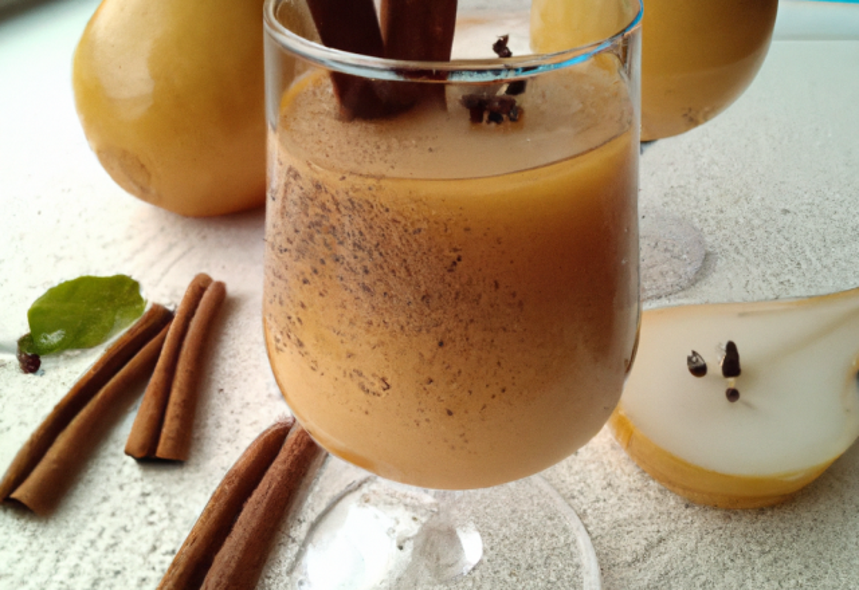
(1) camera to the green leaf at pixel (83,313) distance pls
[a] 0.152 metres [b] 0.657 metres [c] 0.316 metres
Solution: [c] 0.316 metres
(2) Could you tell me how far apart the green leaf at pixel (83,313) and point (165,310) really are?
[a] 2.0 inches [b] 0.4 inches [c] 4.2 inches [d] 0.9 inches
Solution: [d] 0.9 inches
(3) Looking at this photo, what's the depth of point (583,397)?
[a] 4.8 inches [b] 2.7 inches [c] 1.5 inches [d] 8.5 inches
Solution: [d] 8.5 inches
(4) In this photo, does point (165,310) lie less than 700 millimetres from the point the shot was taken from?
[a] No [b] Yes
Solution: [b] Yes
